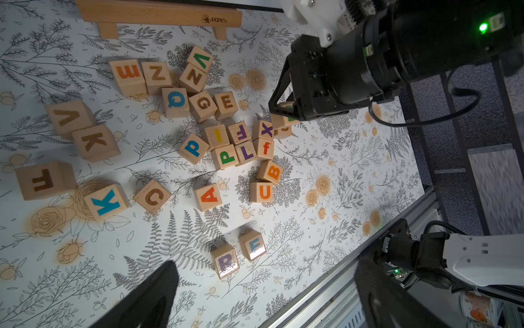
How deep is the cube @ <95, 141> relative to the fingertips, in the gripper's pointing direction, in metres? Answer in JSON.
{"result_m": 0.129}

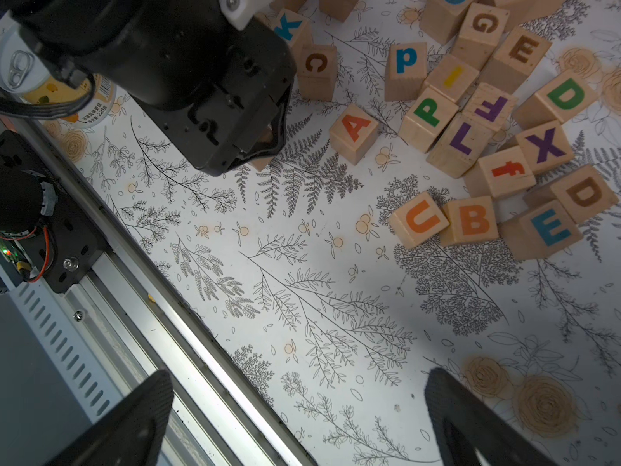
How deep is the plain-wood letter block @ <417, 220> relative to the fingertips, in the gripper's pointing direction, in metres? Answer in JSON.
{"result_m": 0.116}

